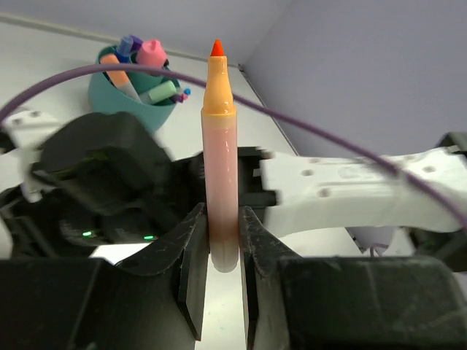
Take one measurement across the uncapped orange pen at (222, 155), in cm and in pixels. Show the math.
Actual size ≈ 1.4 cm
Opposite edges: (203, 156), (237, 155)
Size in pixels = √((237 - 203)² + (156 - 155)²) = 34 px
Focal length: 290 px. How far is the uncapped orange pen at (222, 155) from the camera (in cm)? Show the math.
Depth = focal length × actual size / size in pixels = 290 × 1.4 / 34 = 11.9 cm
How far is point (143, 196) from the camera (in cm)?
20.6
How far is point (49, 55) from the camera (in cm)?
51.7
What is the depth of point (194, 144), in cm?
61.4
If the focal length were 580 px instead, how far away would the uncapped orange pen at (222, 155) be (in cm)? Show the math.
Depth = focal length × actual size / size in pixels = 580 × 1.4 / 34 = 23.9 cm
